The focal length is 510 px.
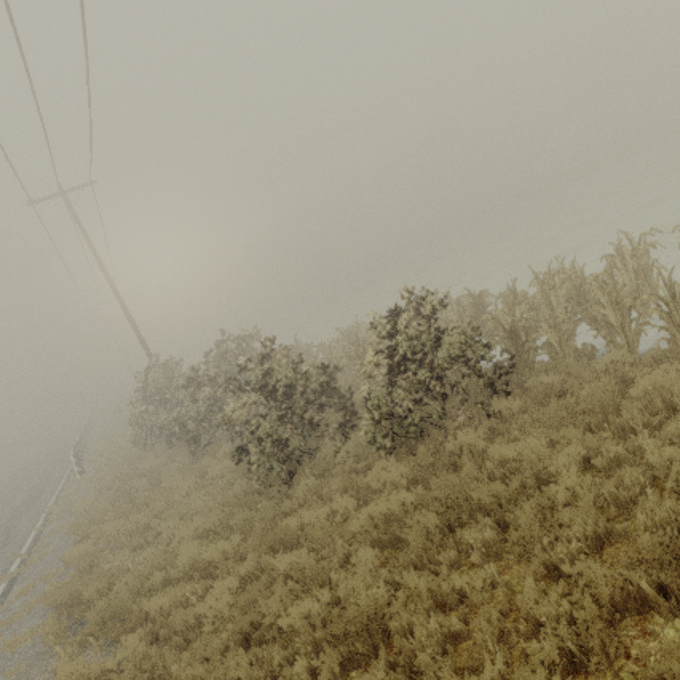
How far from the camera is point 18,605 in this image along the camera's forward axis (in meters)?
12.2

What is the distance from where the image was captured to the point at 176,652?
6695 millimetres

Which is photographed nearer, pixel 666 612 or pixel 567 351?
pixel 666 612

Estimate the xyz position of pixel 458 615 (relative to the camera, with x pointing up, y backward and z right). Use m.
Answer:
(-2.84, -5.09, 1.23)

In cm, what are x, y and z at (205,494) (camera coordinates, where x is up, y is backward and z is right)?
(-411, -1355, -354)

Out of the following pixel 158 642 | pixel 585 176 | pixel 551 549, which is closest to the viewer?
pixel 551 549

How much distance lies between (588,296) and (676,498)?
6.96m

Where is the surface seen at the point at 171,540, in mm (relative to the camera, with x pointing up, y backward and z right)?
(-4454, -11319, -3696)

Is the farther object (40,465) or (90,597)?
(40,465)

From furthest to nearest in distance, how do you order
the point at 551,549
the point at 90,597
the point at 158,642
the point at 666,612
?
the point at 90,597, the point at 158,642, the point at 551,549, the point at 666,612

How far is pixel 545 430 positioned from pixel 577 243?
1941cm

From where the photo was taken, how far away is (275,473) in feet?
33.6

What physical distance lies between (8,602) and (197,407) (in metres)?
6.75

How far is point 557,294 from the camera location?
1106cm

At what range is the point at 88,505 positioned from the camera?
56.0 ft

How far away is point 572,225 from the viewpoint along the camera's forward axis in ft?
98.6

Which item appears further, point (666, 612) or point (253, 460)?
point (253, 460)

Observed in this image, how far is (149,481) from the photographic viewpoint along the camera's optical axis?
16.2 meters
